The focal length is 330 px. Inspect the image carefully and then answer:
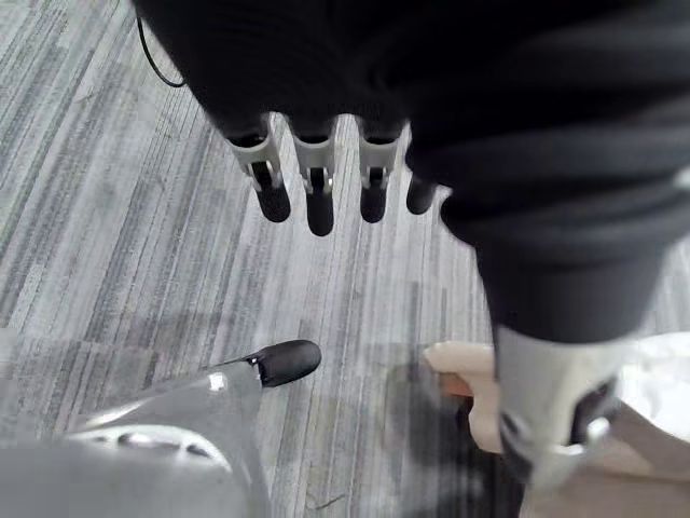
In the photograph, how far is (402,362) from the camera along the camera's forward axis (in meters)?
0.653

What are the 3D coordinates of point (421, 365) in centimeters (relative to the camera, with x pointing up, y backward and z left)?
(-19.7, -66.3, -13.6)

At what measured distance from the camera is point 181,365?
0.538m

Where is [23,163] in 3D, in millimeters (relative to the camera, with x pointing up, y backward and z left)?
(173, -538, 548)

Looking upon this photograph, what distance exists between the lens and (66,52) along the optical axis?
0.610m

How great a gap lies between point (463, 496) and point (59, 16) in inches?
47.65

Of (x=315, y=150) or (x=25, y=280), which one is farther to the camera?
(x=25, y=280)

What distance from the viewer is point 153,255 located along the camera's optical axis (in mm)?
568

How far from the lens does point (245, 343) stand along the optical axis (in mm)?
575

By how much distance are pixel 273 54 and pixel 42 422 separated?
64.3cm

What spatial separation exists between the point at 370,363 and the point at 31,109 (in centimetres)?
75.2

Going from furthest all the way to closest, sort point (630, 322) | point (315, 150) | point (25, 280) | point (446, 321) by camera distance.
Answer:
point (446, 321), point (25, 280), point (315, 150), point (630, 322)

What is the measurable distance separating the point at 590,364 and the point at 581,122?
47 millimetres

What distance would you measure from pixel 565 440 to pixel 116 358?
2.020 feet

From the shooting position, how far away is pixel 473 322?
2.389 ft

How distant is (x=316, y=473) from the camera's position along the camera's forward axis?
55.7cm

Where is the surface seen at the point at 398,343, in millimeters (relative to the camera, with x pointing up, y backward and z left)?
(-153, -659, -90)

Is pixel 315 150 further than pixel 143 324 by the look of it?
No

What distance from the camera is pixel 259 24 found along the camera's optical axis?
0.055m

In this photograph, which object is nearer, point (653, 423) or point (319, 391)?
point (653, 423)

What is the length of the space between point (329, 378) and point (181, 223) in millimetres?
389

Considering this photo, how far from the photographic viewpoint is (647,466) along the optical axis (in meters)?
0.299

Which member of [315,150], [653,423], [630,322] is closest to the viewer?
[630,322]
